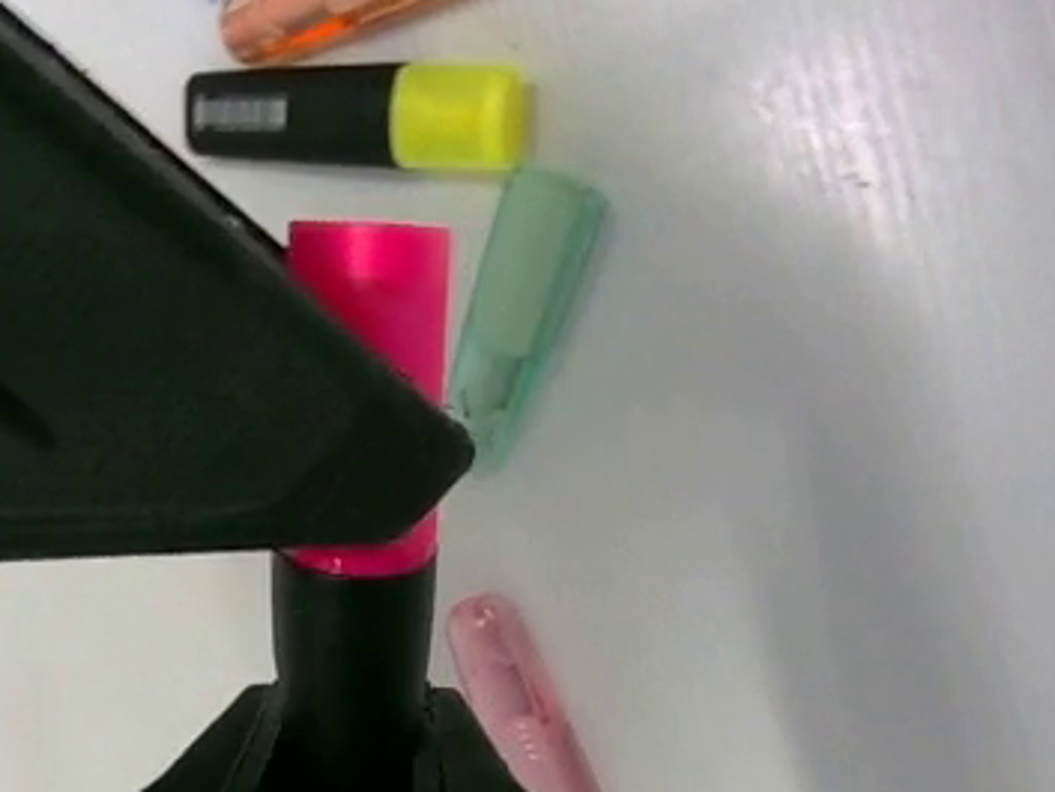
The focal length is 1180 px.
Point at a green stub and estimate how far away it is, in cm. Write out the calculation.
Location: (524, 300)
Opposite edges: (477, 447), (563, 173)
Apparent size = sqrt((563 - 477)^2 + (447 - 173)^2) = 287 px
True size: about 7.6 cm
Distance from the camera = focal length * true size / apparent size = 1180 * 7.6 / 287 = 31.2 cm
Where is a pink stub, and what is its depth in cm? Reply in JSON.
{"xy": [530, 718], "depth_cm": 33.9}
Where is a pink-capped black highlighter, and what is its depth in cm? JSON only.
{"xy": [393, 288], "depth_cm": 10.8}
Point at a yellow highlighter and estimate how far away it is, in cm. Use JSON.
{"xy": [363, 118], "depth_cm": 31.7}
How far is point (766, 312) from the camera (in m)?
0.295
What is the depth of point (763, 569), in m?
0.310
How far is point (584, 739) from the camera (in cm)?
34.4
